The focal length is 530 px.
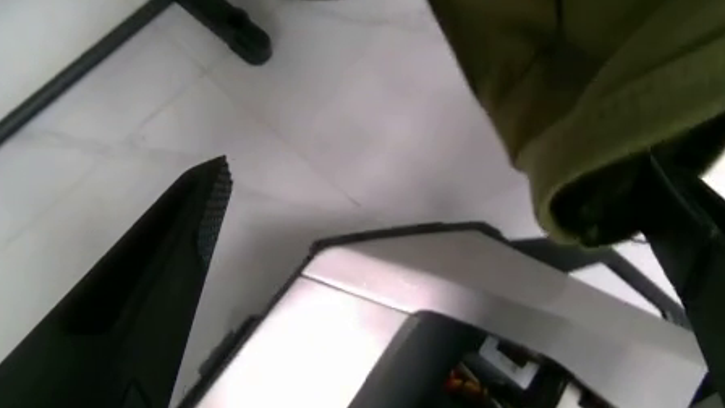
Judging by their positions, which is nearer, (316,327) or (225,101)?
(316,327)

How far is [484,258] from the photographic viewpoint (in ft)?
1.453

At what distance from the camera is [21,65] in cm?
59.8

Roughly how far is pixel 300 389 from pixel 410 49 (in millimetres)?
515

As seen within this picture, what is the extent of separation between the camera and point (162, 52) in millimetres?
640

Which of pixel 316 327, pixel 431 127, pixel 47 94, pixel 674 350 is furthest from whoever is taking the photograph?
pixel 431 127

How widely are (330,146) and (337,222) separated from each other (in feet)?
0.325

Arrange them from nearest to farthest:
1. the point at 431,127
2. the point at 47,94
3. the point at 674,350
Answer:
the point at 674,350
the point at 47,94
the point at 431,127

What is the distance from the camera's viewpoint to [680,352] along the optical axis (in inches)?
18.17

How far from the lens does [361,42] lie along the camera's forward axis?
0.714 metres

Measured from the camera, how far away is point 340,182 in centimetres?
67.2

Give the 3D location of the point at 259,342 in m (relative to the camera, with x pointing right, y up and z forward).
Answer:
(-0.071, -0.096, 0.370)

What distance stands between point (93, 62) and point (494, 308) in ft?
1.721

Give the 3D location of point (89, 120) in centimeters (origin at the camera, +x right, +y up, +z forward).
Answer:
(-31.0, 9.5, 60.5)

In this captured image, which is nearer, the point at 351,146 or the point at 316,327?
the point at 316,327

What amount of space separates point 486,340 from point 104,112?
492 millimetres

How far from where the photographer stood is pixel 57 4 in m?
0.620

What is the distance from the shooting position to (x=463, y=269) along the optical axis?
0.427m

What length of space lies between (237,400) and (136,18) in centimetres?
48.8

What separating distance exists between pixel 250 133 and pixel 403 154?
0.202m

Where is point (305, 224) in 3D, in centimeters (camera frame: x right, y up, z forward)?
(-6.9, -2.5, 65.1)

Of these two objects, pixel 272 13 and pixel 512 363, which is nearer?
pixel 512 363

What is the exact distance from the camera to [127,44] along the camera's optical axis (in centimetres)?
63.0
